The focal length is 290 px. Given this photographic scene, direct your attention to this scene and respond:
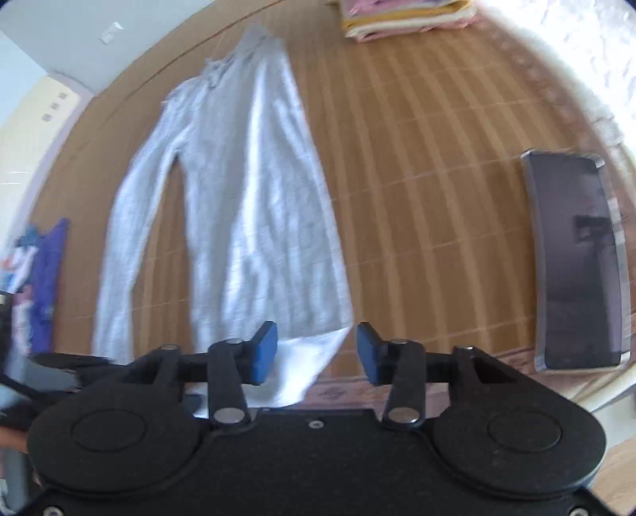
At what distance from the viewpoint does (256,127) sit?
335 millimetres

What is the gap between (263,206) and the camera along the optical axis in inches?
11.49

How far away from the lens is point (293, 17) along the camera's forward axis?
446 millimetres

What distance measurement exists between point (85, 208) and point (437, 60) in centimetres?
74.1

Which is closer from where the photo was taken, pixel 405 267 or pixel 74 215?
pixel 405 267

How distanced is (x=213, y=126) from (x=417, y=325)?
0.38 m

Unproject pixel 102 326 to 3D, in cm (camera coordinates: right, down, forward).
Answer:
(-32.3, 9.7, 36.1)

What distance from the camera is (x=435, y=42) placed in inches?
10.78

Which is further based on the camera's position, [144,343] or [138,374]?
[144,343]

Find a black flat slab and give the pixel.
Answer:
(576, 258)

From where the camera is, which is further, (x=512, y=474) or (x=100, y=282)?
(x=100, y=282)

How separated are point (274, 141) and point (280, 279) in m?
0.16

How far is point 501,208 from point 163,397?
24.4 cm

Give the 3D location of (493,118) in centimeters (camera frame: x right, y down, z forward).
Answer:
(17.5, -14.0, 21.7)

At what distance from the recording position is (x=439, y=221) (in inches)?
8.51

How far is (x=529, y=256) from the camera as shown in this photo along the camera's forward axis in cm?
17.7

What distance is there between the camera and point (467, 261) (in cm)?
19.8

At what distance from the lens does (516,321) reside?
0.555 feet
